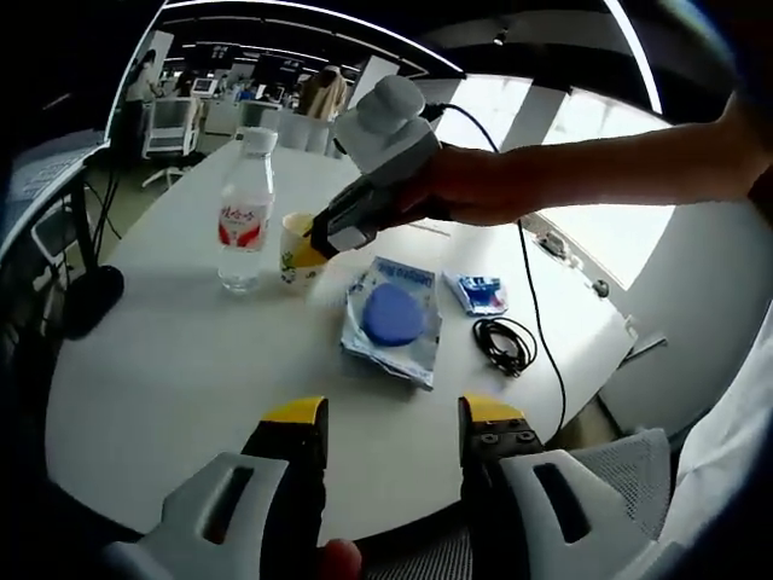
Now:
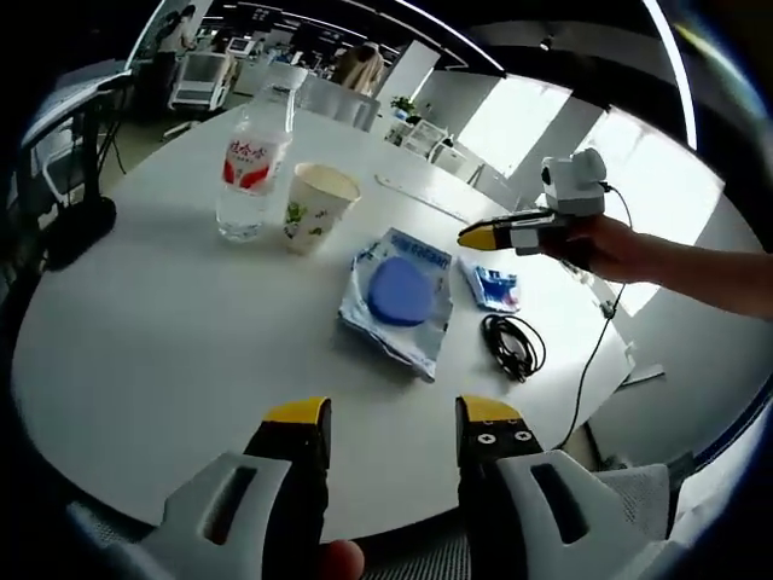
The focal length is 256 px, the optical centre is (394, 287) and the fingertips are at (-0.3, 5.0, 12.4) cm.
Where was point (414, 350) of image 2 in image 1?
[412, 365]
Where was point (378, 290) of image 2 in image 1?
[372, 317]
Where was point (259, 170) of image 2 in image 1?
[251, 230]
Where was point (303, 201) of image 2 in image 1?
[295, 250]
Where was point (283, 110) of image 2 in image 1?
[262, 169]
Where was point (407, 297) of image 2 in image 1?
[399, 318]
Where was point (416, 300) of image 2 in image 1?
[407, 319]
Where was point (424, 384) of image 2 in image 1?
[424, 393]
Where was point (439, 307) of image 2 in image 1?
[429, 322]
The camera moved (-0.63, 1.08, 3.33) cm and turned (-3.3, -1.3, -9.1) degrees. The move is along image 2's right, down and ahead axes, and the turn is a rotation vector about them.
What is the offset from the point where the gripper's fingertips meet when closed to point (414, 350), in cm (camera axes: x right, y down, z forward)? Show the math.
Match in image 1: (412, 365)
Lens distortion: small
Corrected for the turn = (412, 365) rotated by (3.3, 1.3, 9.1) degrees = (406, 352)
Disparity in x = 406 - 414 = -8 px, too small to triangulate
Estimated depth ≈ 23.5 cm
Right of the camera = (x - centre x) × depth / focal length = (414 - 394) × 23.5 / 256 = 1.8 cm
Down from the camera = (y - centre y) × depth / focal length = (350 - 287) × 23.5 / 256 = 5.8 cm
Offset = (right, down, depth) - fingertips = (1.8, 5.8, 23.5) - (-0.3, 5.0, 12.4) = (2.1, 0.8, 11.1) cm
If I closed now, would that point be between the fingertips? no
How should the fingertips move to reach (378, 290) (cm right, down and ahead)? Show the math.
Match in image 1: (372, 317)
Lens distortion: small
Corrected for the turn = (372, 317) rotated by (3.3, 1.3, 9.1) degrees = (375, 299)
Disparity in y = 299 - 290 = 9 px, too small to triangulate
Estimated depth ≈ 26.4 cm
Right of the camera = (x - centre x) × depth / focal length = (378 - 394) × 26.4 / 256 = -1.6 cm
Down from the camera = (y - centre y) × depth / focal length = (290 - 287) × 26.4 / 256 = 0.3 cm
Offset = (right, down, depth) - fingertips = (-1.6, 0.3, 26.4) - (-0.3, 5.0, 12.4) = (-1.3, -4.7, 14.0) cm
If I closed now, would that point be between the fingertips? no
